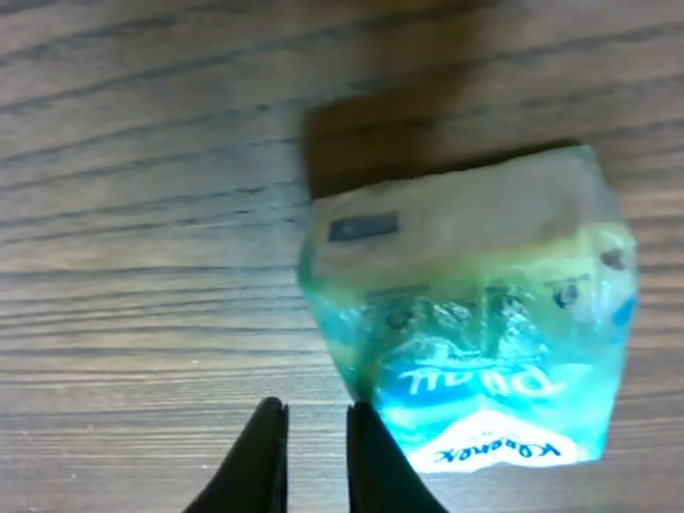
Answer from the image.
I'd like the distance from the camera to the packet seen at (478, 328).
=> About 7.3 cm from the camera.
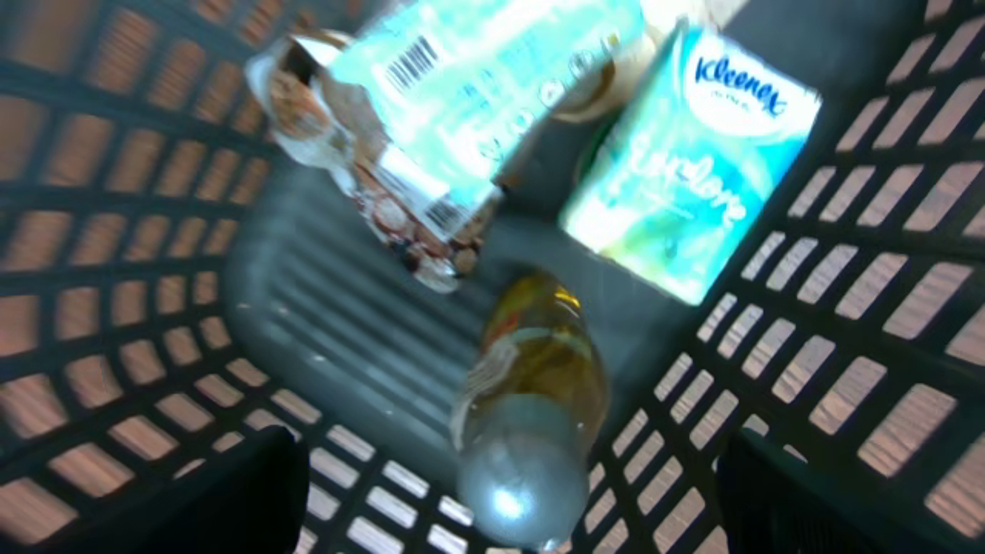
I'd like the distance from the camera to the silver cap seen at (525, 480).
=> About 10.5 cm from the camera.
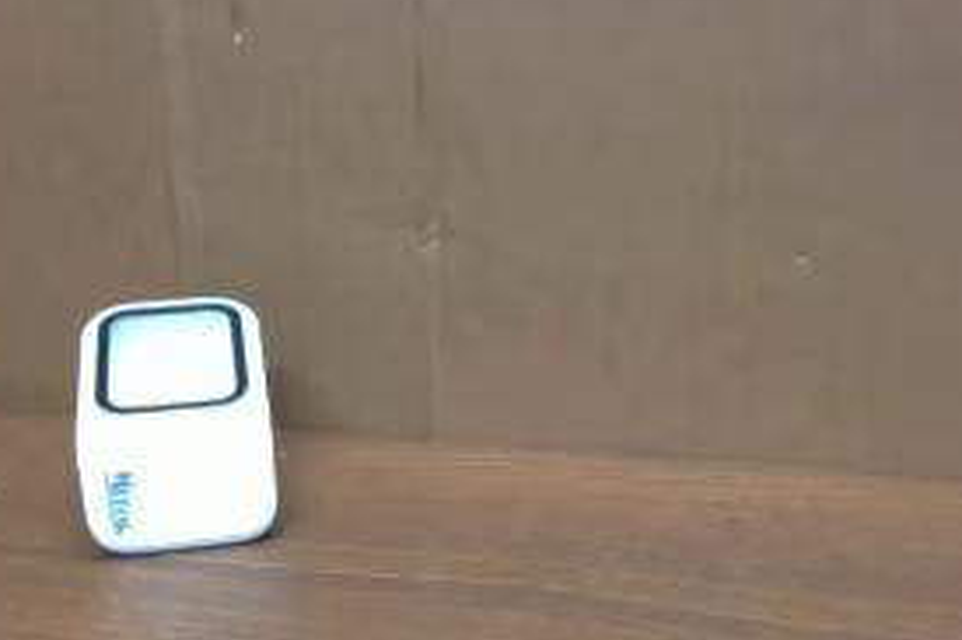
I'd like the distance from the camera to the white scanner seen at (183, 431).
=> About 52.2 cm from the camera.
